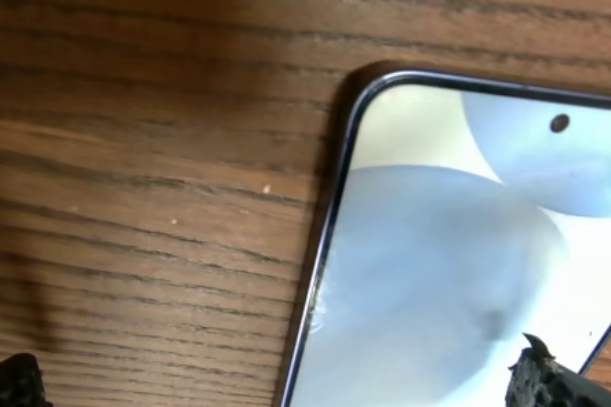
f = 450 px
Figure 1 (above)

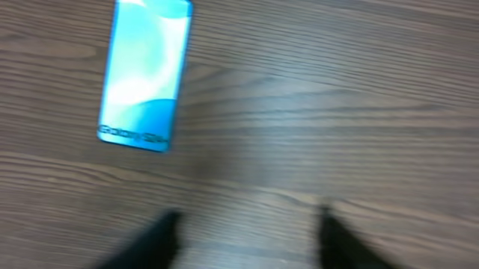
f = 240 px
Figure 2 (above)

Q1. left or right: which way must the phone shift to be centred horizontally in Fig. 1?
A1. left

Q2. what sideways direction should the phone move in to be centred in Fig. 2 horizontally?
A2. right

